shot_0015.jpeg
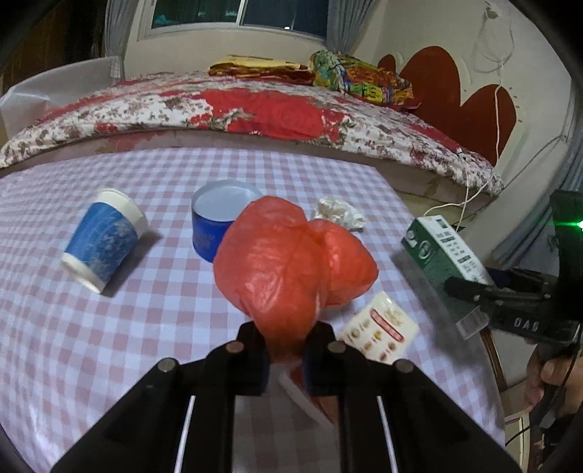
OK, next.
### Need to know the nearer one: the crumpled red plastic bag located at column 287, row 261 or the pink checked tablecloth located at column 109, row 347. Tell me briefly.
It looks like the crumpled red plastic bag is nearer.

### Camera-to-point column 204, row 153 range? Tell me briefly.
Close to 35.8 cm.

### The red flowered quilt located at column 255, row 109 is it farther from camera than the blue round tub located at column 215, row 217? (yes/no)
Yes

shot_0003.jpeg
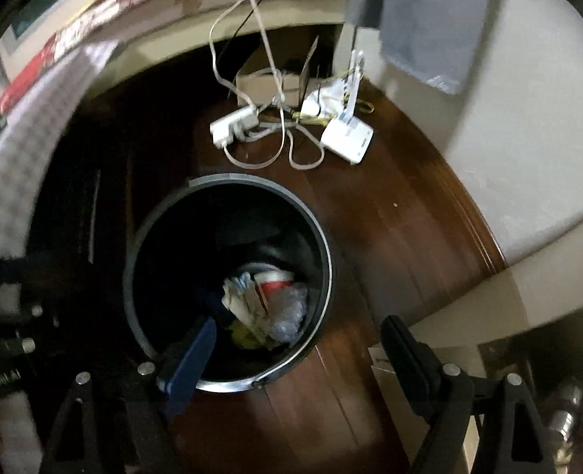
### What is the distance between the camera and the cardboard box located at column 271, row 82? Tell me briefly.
Somewhere near 61.1 cm.

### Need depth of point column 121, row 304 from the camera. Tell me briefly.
It's 36.9 cm away.

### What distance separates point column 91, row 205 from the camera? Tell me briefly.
That's 45.0 cm.

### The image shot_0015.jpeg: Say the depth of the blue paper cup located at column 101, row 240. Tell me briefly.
Around 14.3 cm.

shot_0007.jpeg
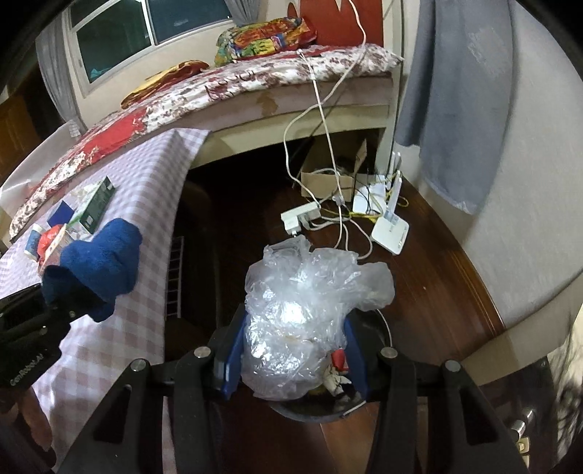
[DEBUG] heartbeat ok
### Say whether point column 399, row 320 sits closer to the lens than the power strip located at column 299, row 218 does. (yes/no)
Yes

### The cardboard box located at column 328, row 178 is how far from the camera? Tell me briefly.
I'd say 76.6 cm.

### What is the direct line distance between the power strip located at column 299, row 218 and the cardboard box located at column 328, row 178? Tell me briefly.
About 18.6 cm.

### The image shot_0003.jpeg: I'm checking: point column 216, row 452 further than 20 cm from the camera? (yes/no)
Yes

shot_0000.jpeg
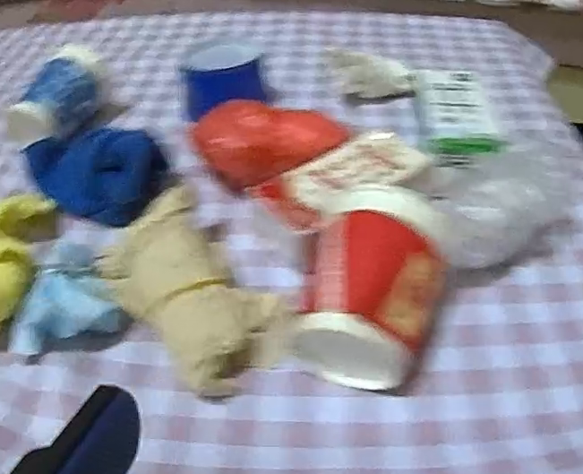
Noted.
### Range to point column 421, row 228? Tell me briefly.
25.8 cm, roughly.

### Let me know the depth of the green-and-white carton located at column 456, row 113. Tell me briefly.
That's 37.1 cm.

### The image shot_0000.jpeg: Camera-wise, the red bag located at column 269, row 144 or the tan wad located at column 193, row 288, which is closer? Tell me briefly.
The tan wad is nearer the lens.

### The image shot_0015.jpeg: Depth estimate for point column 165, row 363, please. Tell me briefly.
I'd say 6.4 cm.

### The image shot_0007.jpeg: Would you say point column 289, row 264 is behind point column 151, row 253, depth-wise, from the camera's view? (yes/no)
No

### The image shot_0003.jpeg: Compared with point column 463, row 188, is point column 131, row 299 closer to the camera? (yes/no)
Yes

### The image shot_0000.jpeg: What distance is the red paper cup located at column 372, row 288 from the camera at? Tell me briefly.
23.9 cm or so.

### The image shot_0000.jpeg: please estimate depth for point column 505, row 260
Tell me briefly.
It's 31.5 cm away.

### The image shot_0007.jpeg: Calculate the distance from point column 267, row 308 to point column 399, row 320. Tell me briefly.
Straight line: 57.1 cm.

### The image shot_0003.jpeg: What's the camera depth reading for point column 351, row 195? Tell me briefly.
I'd estimate 55.1 cm.

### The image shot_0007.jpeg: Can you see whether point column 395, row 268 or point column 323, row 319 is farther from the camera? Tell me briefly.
Point column 395, row 268, by depth.

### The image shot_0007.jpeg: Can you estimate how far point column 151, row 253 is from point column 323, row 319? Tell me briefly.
About 28.5 cm, straight-line.

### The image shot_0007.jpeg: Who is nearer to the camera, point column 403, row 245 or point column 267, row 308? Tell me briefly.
Pretty sure it's point column 267, row 308.

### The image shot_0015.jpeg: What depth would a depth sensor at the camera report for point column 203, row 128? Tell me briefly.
It's about 36.4 cm away.

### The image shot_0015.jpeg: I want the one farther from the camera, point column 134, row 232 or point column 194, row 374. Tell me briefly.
I think point column 134, row 232.

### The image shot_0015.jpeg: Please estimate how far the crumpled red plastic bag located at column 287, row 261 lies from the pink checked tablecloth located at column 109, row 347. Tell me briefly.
About 17.0 cm apart.

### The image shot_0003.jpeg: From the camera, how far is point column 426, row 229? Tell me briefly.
I'd estimate 51.0 cm.

